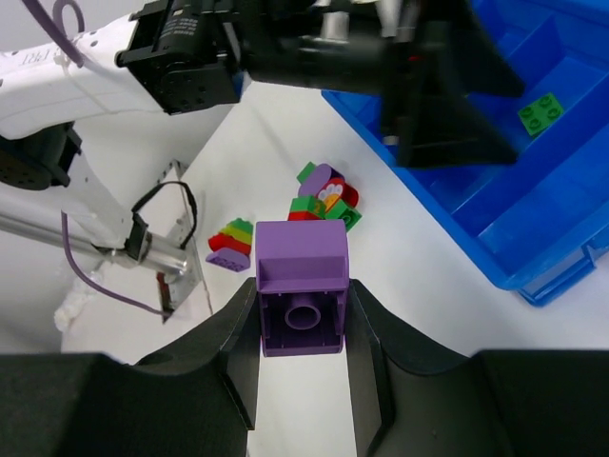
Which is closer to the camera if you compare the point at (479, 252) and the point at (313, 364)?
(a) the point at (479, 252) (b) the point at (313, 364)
a
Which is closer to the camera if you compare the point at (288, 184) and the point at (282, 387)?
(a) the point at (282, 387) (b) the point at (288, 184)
a
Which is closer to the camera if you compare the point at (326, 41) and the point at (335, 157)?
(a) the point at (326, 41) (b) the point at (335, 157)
a
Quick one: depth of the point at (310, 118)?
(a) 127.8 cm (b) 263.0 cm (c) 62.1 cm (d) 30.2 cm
c
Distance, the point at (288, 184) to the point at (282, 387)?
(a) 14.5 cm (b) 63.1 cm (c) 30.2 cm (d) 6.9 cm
c
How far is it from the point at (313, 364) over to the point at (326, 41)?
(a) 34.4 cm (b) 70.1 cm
a
